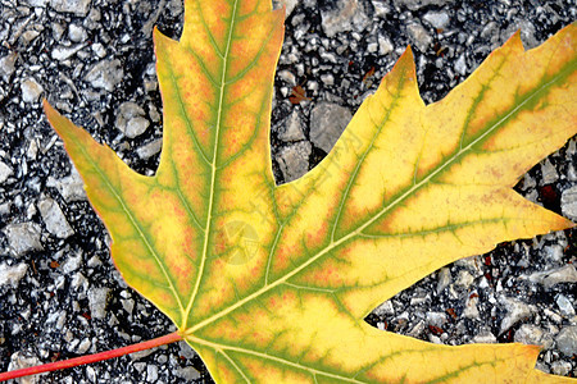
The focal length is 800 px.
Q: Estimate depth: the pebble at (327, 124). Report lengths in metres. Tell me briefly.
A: Approximately 0.176 m.
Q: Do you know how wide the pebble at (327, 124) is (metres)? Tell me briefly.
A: About 0.010 m.
